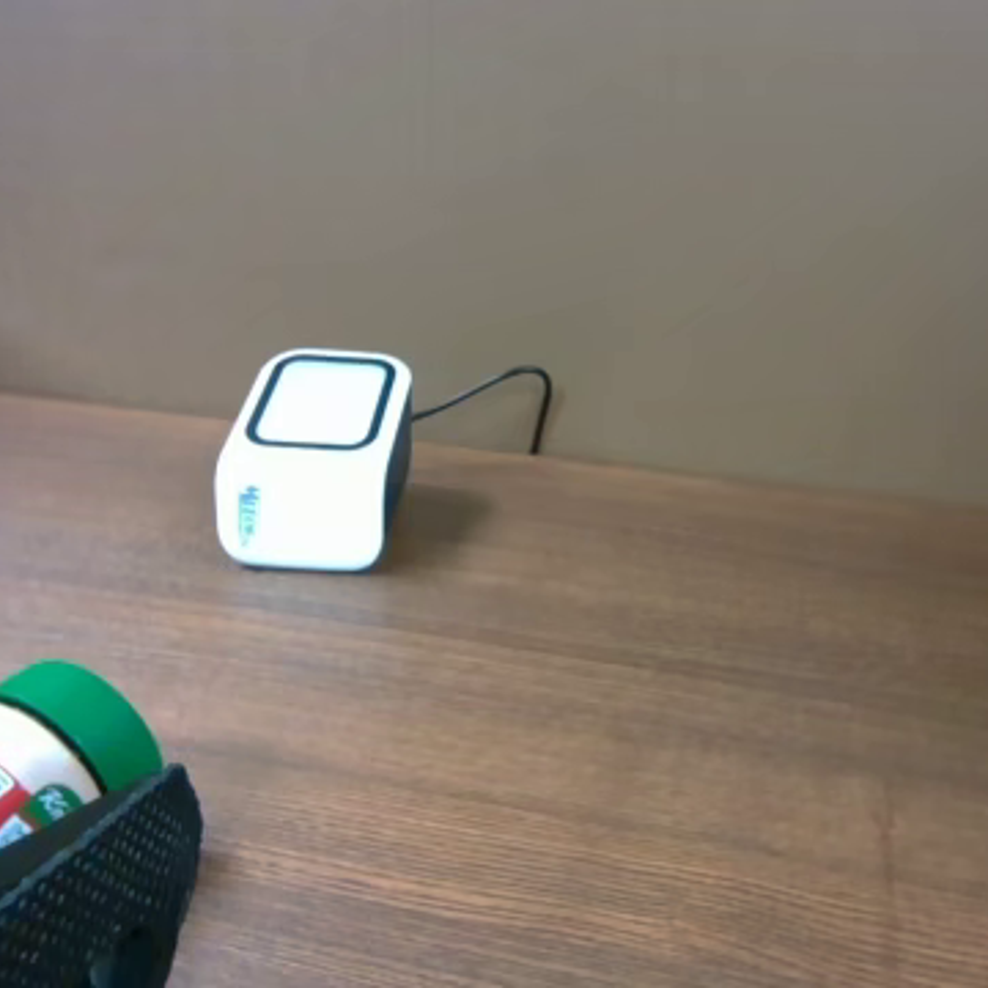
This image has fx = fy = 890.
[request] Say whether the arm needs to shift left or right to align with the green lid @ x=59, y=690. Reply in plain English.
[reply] Relative to my fingers, the green lid @ x=59, y=690 is on my left.
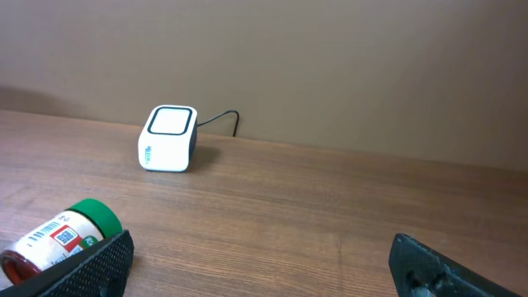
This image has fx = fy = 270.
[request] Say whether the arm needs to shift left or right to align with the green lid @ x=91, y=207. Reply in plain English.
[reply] Relative to my fingers, the green lid @ x=91, y=207 is on my left.
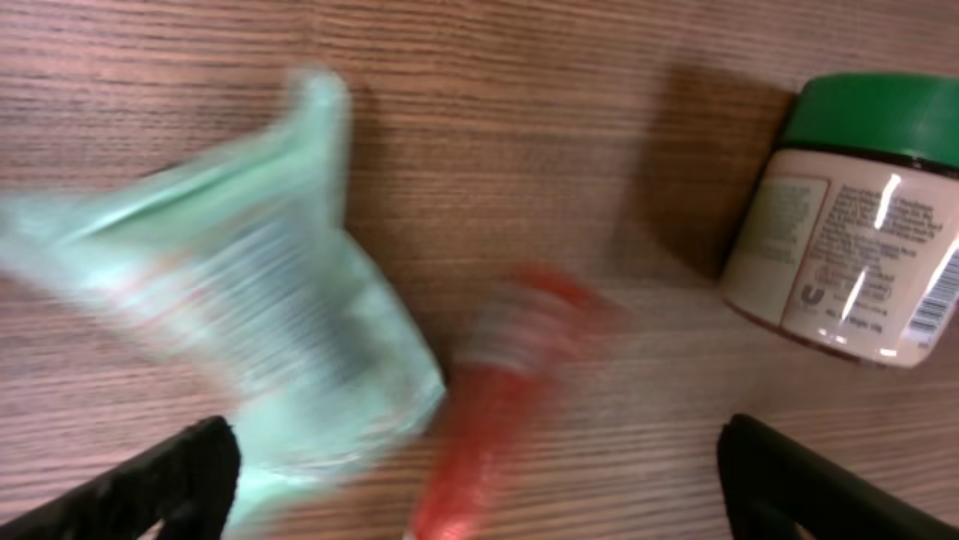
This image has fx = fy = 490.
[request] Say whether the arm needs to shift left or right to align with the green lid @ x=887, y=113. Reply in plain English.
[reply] Relative to my fingers, the green lid @ x=887, y=113 is on my right.
